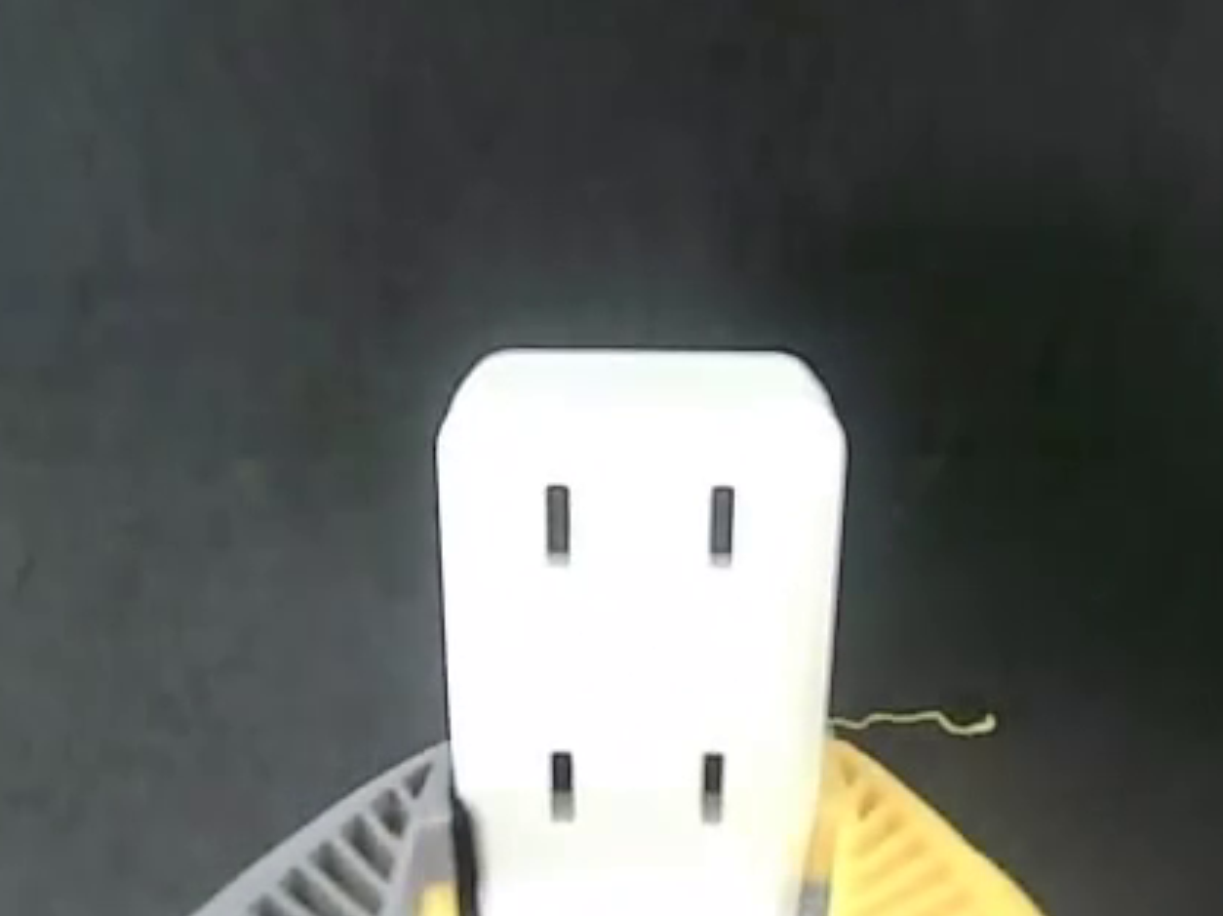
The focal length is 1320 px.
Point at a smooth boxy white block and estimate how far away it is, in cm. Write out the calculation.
Pixel: (642, 504)
Edge pixels: (449, 671), (829, 671)
Span in pixels = 829 − 449 = 380 px
Physical span ≈ 3.4 cm
Distance = focal length × physical span ÷ span in pixels = 1320 × 3.4 ÷ 380 = 11.8 cm
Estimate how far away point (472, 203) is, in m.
0.171
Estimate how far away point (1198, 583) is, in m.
0.154
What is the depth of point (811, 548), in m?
0.111
